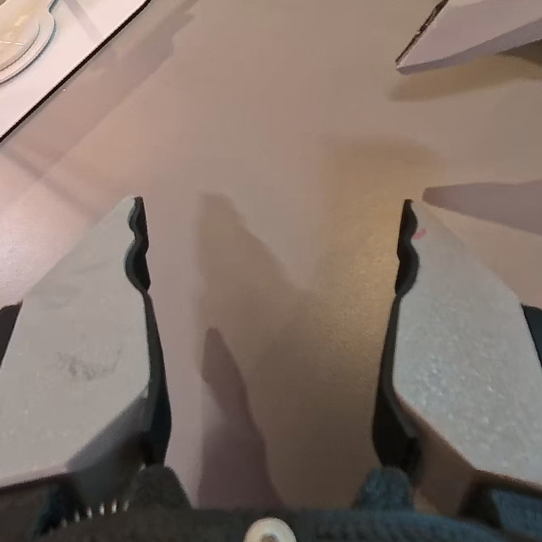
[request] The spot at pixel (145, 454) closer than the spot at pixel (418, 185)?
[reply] yes
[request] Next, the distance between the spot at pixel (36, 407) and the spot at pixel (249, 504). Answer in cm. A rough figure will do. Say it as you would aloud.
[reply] eleven centimetres
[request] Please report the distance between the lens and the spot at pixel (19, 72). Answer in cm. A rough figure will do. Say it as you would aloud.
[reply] thirty-three centimetres
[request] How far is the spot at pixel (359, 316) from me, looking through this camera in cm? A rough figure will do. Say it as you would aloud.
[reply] seventeen centimetres
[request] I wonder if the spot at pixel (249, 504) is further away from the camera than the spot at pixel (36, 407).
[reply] yes
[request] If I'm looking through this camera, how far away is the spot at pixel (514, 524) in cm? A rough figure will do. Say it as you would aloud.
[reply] six centimetres
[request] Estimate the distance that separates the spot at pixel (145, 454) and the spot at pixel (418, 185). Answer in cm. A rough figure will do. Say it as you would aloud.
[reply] fifteen centimetres
